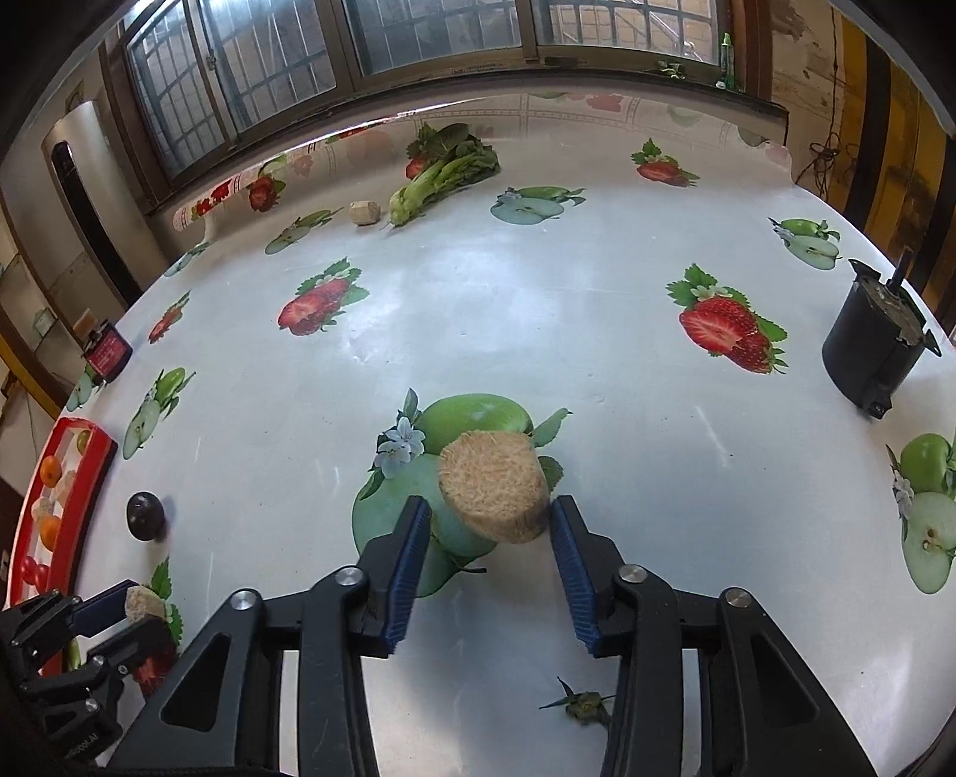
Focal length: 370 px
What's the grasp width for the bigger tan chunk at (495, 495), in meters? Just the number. 0.034
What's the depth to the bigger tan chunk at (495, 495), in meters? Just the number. 0.106
